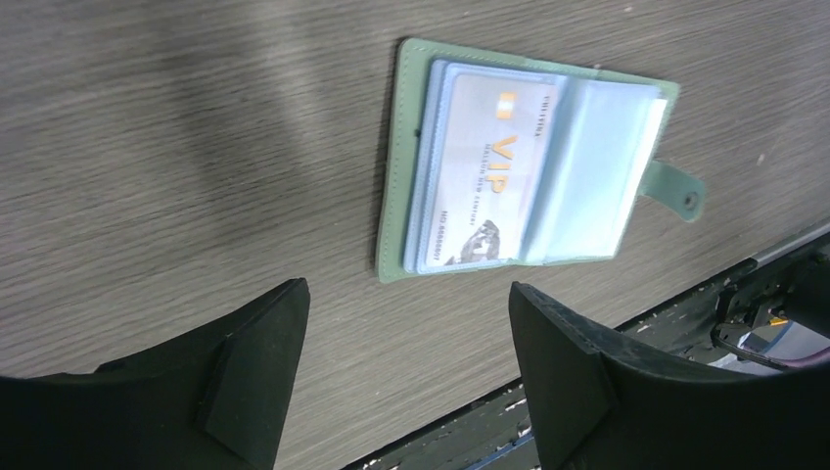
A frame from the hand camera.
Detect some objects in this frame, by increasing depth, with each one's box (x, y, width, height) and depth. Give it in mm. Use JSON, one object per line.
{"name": "white VIP card", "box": [419, 64, 147, 207], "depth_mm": 183}
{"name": "green card holder", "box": [376, 38, 330, 245], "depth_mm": 232}

